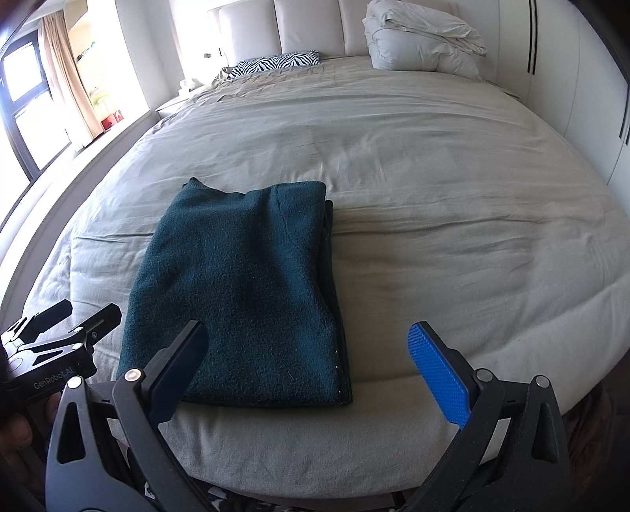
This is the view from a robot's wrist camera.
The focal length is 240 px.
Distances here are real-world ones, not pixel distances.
The straight-line distance between pixel (x=408, y=302) and pixel (x=223, y=110) is 81.3 cm.
Pixel (x=223, y=110) lies at roughly 69.1 cm from the camera.
Relative to the camera, the garment seen at (x=244, y=295) sits at a depth of 20.2 cm.
The distance between the camera and pixel (x=408, y=302) comes out to 21.4 cm.
Of the two, pixel (x=251, y=372) and pixel (x=304, y=130), the farther is pixel (x=304, y=130).
